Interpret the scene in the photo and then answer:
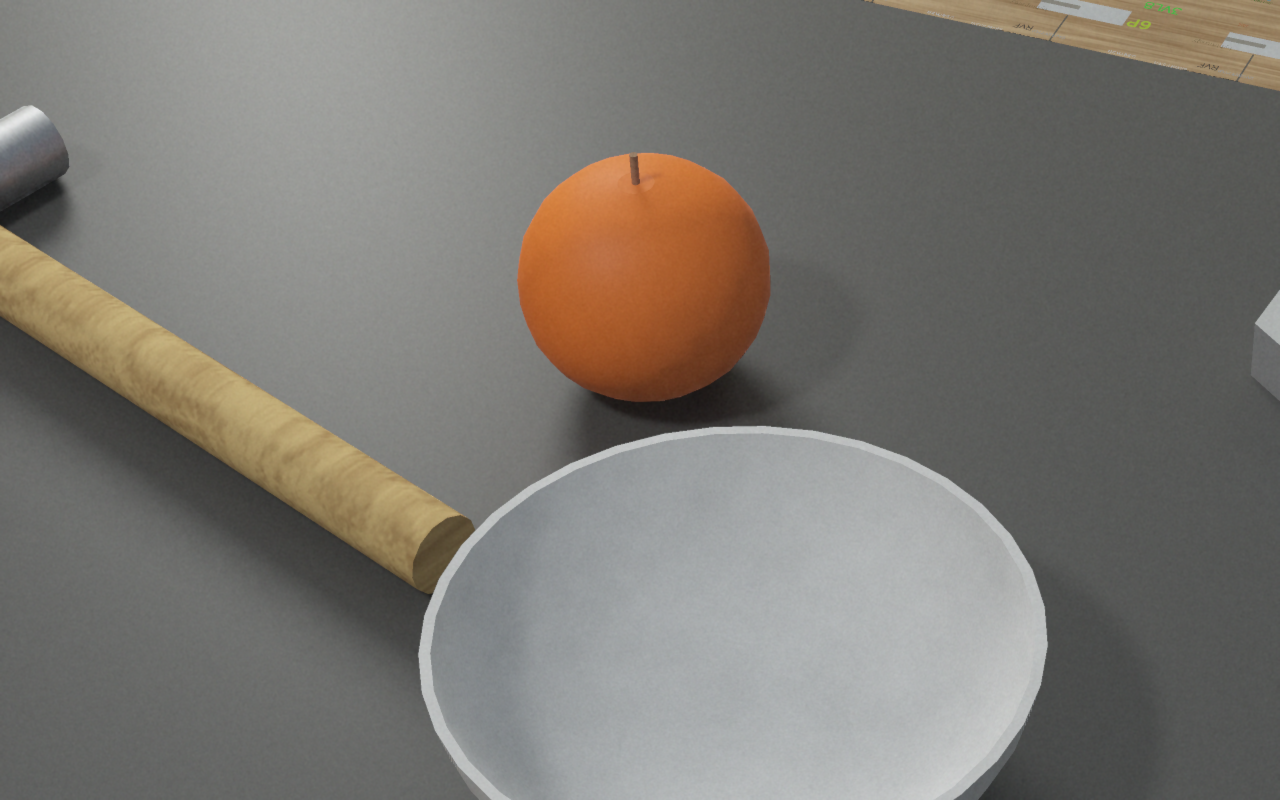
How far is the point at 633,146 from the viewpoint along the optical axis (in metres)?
1.00

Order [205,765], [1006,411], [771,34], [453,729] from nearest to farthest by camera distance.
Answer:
[453,729] → [205,765] → [1006,411] → [771,34]

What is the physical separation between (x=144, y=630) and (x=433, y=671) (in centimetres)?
12.7

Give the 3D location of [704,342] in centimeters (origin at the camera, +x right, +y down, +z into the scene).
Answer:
(1.9, -1.7, 85.7)

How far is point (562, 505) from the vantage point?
79.6cm

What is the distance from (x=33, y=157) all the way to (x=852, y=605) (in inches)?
13.86

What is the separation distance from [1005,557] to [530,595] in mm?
130

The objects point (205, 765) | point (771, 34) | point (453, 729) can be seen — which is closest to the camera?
point (453, 729)

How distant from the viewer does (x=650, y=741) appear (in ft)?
2.56

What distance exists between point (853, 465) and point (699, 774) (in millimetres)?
96

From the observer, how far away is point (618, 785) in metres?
0.77

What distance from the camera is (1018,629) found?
29.59 inches

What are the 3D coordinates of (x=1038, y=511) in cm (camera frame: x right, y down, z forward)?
(11.5, 3.2, 84.3)

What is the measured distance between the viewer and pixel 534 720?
0.78 metres

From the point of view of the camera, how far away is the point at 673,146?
1.00 m

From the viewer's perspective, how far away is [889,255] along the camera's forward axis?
941mm

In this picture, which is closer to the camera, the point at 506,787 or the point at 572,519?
the point at 506,787

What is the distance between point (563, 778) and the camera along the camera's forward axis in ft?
2.51

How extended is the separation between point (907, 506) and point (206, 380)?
22.3cm

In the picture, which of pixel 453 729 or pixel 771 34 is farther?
pixel 771 34

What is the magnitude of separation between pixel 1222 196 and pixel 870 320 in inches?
5.13

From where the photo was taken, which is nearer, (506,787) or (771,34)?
(506,787)

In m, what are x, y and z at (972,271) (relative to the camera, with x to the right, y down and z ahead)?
(0.106, -0.041, 0.932)
